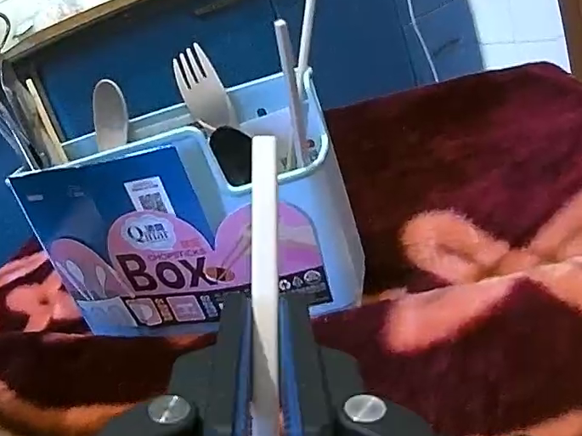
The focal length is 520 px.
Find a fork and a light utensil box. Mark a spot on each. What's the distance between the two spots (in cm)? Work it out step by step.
Fork: pixel (204, 94), depth ≈ 29.6 cm
Light utensil box: pixel (142, 229), depth ≈ 26.4 cm
Offset in the image plane ≈ 7.9 cm
Depth offset = 29.6 − 26.4 = 3.2 cm
Distance = √(offset in the image plane² + depth offset²) = √(7.9² + 3.2²) = 8.5 cm
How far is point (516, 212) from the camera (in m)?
0.29
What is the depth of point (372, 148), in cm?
44.1
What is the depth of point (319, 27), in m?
1.05
